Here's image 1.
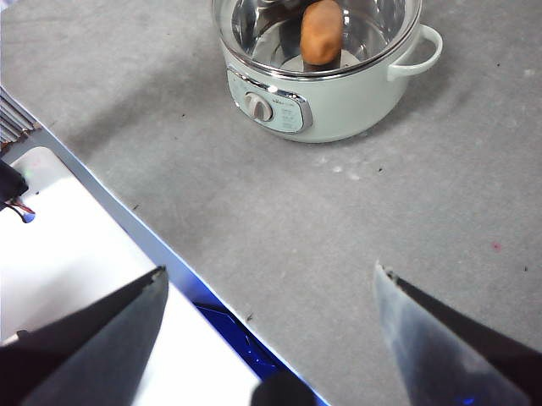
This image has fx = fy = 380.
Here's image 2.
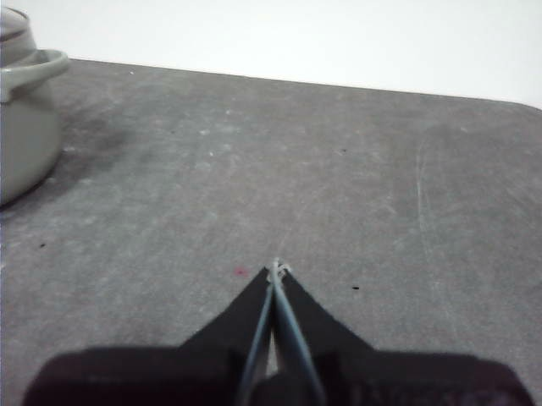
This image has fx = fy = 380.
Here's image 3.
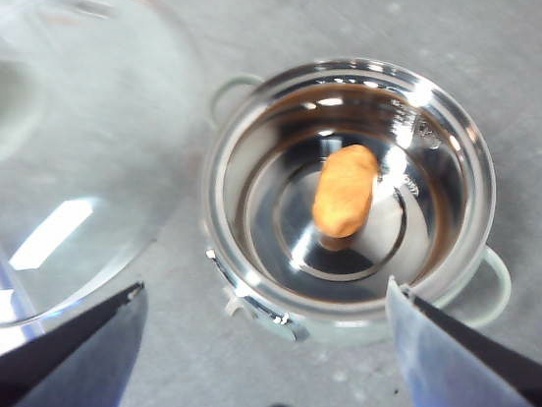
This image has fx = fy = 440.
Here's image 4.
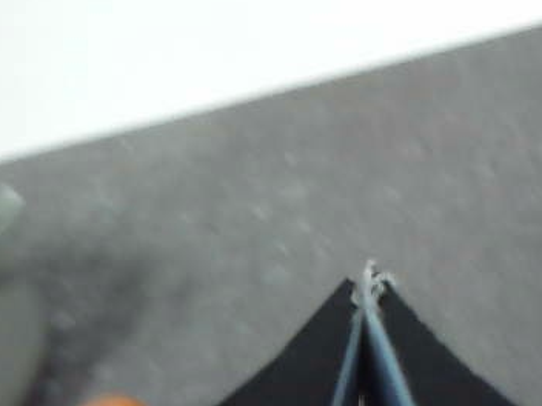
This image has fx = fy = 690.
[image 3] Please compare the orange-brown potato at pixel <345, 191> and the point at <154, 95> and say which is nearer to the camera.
The orange-brown potato at pixel <345, 191>
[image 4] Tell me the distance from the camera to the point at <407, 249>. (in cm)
44.5 cm
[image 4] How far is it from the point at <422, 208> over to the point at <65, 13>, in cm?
48.3 cm
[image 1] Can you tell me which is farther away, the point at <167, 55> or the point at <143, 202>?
The point at <167, 55>
